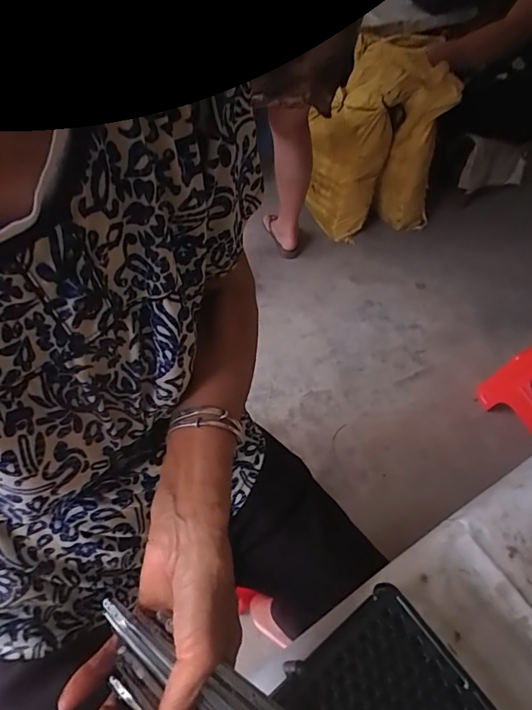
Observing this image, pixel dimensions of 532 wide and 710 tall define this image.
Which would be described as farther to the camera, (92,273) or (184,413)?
(184,413)

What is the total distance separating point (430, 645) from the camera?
32.6 centimetres

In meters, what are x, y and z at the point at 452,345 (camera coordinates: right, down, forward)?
(0.584, -0.031, 1.385)

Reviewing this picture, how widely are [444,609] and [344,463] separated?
0.739 meters

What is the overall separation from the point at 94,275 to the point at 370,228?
1705 millimetres

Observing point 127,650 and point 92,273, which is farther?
point 127,650

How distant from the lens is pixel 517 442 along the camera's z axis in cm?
114.7

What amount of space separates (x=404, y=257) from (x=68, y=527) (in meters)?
1.554

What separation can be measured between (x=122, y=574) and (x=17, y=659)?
0.105 metres

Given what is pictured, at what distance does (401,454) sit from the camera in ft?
3.809

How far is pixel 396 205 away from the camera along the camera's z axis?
1.625 meters

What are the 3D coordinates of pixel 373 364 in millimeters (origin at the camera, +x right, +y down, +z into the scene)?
(332, 28, 1361)

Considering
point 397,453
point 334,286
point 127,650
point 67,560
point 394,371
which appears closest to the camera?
point 127,650

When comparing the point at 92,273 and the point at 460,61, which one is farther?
the point at 460,61

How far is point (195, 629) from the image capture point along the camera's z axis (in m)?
0.262

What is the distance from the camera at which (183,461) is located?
0.314 m

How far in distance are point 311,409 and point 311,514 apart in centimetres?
71.7

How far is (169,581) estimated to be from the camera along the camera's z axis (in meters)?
0.278

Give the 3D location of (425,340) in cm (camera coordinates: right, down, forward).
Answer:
(50.5, -4.7, 139.7)

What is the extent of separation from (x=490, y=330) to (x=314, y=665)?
4.367 feet

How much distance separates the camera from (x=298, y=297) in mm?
1483

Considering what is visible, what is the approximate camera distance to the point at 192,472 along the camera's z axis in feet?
1.008

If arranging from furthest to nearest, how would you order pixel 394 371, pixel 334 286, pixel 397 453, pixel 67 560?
pixel 334 286, pixel 394 371, pixel 397 453, pixel 67 560
